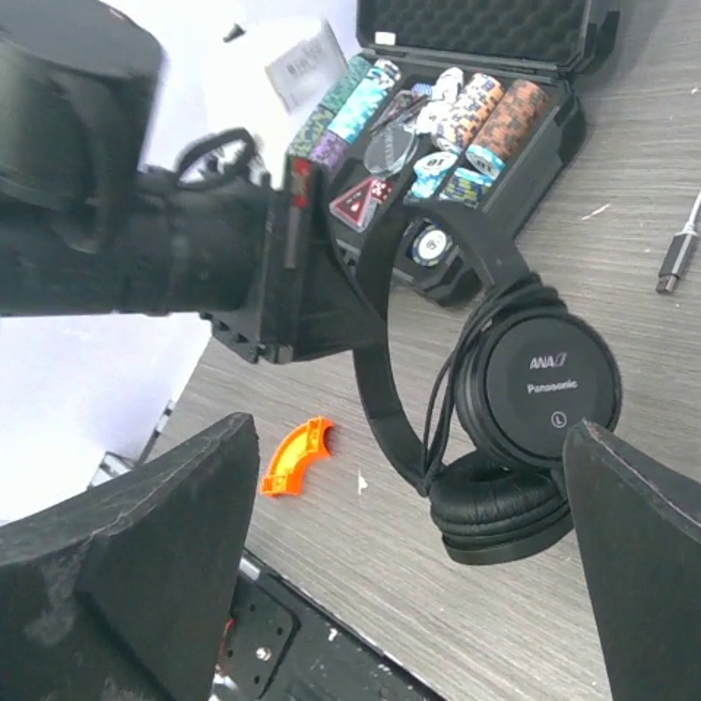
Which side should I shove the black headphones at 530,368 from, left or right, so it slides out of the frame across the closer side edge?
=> left
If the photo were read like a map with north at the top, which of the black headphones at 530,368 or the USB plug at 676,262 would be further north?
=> the USB plug
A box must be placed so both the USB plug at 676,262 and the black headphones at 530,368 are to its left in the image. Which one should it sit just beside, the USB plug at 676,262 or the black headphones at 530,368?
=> the USB plug
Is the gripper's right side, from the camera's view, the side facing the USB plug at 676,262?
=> yes
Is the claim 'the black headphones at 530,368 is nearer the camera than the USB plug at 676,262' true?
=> yes
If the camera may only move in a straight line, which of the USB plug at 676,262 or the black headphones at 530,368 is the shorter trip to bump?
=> the black headphones
